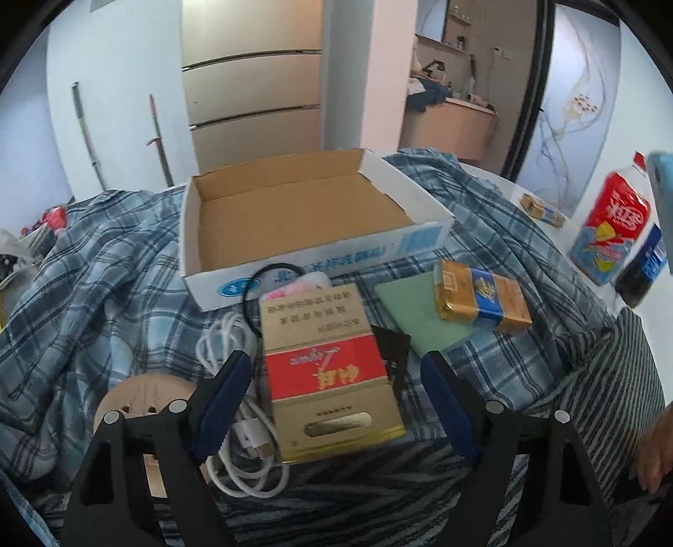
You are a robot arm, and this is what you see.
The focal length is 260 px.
how far away is the point at (x=367, y=275) from the camera in this shot Approx. 22.1cm
how far past the point at (x=393, y=423) is the point at (x=414, y=113), depth-wise Approx. 102.7cm
Is the point at (x=399, y=122) nearer to the point the photo was taken from than the gold-and-red rectangular carton at (x=330, y=375)? No
What is the distance between the camera and the point at (x=400, y=489)? Approx. 8.8cm
Determine whether the point at (x=265, y=455) is located at a distance greater than 5cm from the camera. Yes
What's the distance to the point at (x=167, y=285) from the camera position? Approx. 19.5cm
